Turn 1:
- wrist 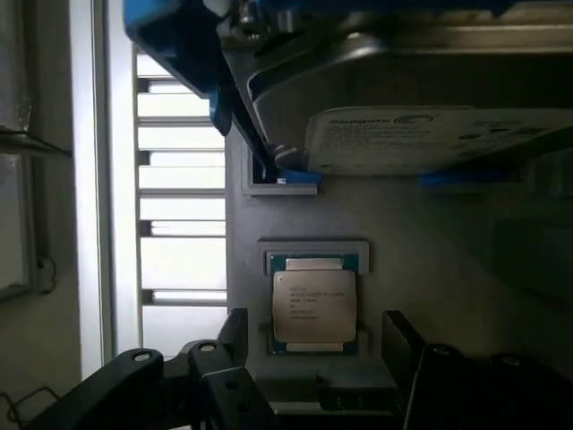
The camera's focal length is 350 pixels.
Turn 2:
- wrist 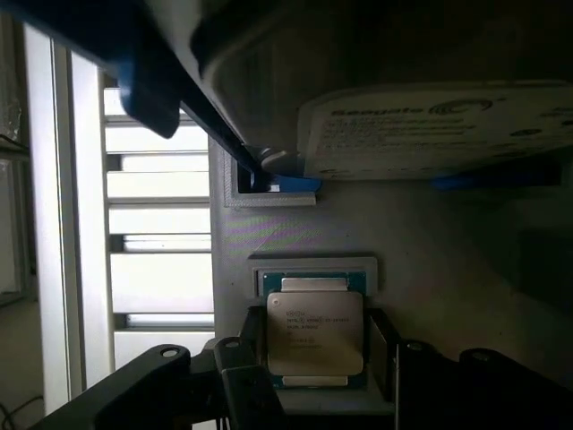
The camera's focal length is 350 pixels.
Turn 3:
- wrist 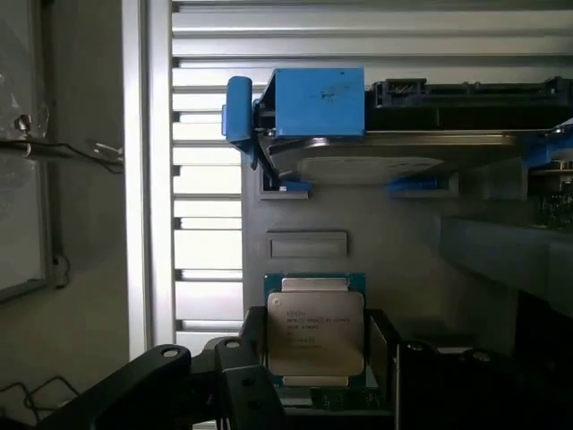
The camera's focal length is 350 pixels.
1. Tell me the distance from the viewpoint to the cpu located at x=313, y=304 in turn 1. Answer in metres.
0.180 m.
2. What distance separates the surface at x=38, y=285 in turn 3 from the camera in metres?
0.995 m.
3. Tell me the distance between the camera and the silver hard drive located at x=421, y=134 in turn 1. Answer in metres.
0.090 m.
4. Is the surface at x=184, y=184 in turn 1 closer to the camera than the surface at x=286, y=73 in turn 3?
Nope.
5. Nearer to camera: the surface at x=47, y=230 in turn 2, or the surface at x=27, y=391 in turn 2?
The surface at x=47, y=230 in turn 2.
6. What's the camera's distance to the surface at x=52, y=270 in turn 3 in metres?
1.045 m.
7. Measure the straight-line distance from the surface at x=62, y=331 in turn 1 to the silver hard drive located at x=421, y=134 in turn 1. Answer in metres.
1.275 m.
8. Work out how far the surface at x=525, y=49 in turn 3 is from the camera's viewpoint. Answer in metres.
0.254 m.
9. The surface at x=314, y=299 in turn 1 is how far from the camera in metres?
0.180 m.
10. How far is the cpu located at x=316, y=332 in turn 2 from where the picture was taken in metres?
0.151 m.
